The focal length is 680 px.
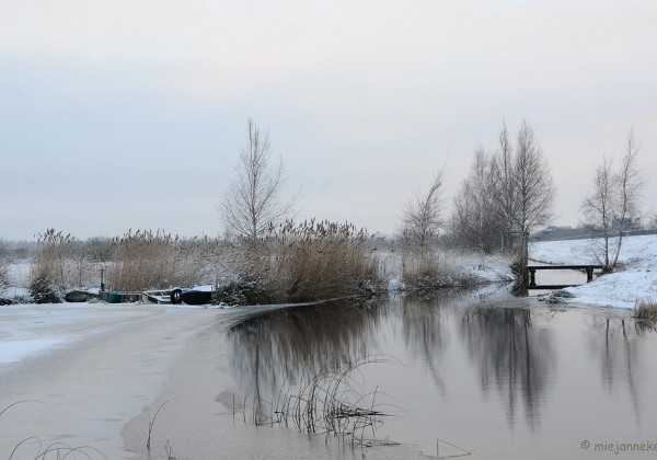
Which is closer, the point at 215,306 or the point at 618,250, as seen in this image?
the point at 215,306

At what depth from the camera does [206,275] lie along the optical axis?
82.6ft

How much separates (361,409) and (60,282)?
16.6 metres

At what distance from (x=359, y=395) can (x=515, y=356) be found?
438 centimetres

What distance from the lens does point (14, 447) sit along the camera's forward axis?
5660mm

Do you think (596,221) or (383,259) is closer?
(383,259)

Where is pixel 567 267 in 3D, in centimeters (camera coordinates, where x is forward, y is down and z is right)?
(3744, 209, 1325)

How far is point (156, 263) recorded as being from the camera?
22703mm

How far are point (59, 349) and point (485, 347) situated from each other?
7.66m

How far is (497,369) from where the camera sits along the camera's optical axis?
10.6 meters

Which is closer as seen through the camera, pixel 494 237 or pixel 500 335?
pixel 500 335

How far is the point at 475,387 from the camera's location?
923cm

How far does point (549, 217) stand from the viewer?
152ft

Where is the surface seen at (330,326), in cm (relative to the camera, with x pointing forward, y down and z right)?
(1644, 236, 4)

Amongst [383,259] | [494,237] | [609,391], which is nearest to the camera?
[609,391]

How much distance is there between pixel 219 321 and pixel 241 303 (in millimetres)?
4720

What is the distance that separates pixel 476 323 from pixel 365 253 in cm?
1143

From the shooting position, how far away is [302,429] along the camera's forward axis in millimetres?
6828

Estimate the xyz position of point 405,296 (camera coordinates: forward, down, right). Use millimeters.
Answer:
(27906, 2734, 3186)

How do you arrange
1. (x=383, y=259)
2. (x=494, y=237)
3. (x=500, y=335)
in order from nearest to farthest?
(x=500, y=335) → (x=383, y=259) → (x=494, y=237)

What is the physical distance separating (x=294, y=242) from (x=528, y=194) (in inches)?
1083

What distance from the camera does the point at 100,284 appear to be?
23.1m

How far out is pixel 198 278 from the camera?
24.6 meters
